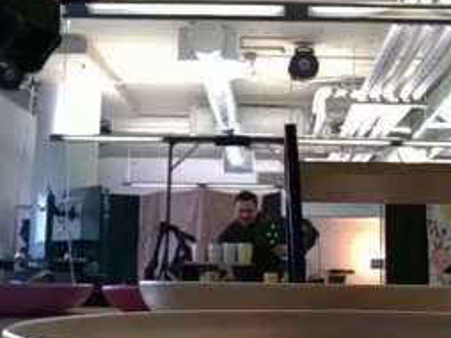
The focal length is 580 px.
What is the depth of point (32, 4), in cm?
37.7
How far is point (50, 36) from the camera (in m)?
0.391
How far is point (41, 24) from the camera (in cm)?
38.1
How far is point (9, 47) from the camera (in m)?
0.394
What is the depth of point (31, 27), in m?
0.382
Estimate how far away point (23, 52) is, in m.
0.400
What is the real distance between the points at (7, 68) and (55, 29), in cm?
6.3
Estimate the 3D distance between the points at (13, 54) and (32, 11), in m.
0.041
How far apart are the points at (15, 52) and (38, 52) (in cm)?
1.5
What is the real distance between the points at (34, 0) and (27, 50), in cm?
3.6
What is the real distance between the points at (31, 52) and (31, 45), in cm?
0.7
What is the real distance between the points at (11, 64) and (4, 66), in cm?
0.6
